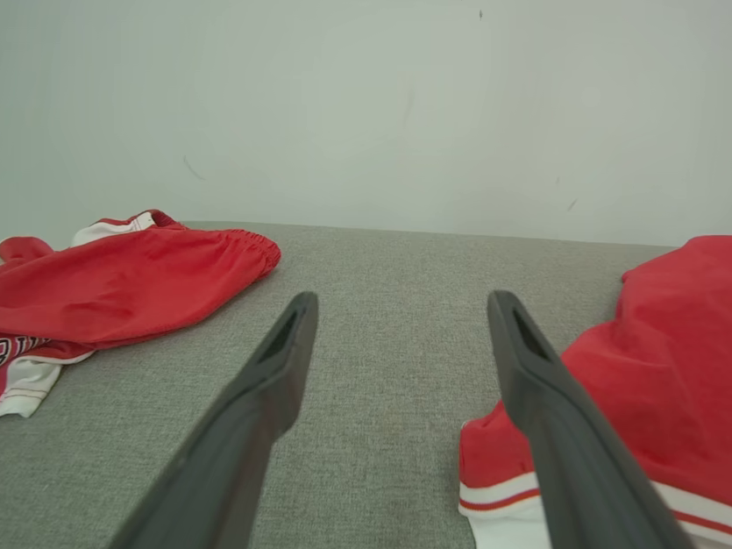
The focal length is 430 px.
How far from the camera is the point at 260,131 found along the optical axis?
0.590 meters

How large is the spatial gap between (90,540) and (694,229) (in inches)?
30.97

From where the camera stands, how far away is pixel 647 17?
504mm

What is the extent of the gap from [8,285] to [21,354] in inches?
3.25

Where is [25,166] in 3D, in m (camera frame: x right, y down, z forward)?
(-0.488, -0.156, 0.626)

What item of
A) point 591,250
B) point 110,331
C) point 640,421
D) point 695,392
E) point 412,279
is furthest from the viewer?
point 591,250

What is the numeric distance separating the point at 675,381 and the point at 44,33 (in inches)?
29.95

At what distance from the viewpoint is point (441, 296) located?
12.95 inches

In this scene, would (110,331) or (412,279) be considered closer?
(110,331)

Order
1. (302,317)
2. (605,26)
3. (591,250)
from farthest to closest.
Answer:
(605,26) → (591,250) → (302,317)

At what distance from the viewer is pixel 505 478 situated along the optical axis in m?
0.179

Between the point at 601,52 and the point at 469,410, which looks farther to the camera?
the point at 601,52

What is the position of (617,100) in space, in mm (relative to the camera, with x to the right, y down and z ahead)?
(343, -238, 550)

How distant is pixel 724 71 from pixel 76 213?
942mm

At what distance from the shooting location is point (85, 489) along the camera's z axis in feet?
0.658

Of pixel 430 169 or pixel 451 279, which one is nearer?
pixel 451 279

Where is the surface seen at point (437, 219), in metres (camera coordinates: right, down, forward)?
(0.106, -0.082, 0.634)

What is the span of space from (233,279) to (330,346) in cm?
9.3

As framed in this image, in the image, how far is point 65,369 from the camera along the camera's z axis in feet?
0.866

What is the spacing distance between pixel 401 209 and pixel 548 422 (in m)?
0.573

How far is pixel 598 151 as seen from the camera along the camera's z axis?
58.1 cm

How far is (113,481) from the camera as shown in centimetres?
20.4

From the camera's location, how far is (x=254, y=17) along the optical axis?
0.532m
